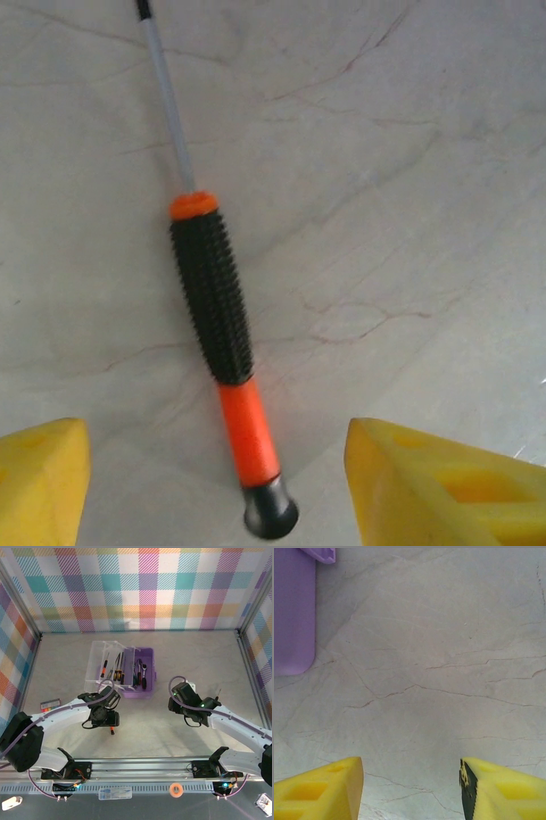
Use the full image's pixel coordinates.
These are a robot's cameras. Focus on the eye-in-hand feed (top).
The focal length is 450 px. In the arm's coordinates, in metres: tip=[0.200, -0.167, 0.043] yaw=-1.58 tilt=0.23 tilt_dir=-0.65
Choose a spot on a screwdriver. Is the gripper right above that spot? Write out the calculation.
Screwdriver: pixel (212, 298)
Where the gripper would land: (203, 379)
Error right in the picture ≈ 0.002 m
Error up in the picture ≈ 0.026 m
Picture right, in the arm's axes = (cos(yaw), sin(yaw)) = (cos(-1.58), sin(-1.58)) = (-0.009, -1.000)
Picture up, in the arm's axes = (-sin(yaw), cos(yaw)) = (1.000, -0.009)
Move = error right * picture right + error up * picture up = 0.002 * (-0.009, -1.000) + 0.026 * (1.000, -0.009) = (0.026, -0.002) m
Target = tip + move = (0.200, -0.167) + (0.026, -0.002) = (0.226, -0.169) m
Distance to move = sqrt(0.026^2 + (-0.002)^2) = 0.026 m
Lined up (within 0.02 m)? 0.026 >= 0.02, so no
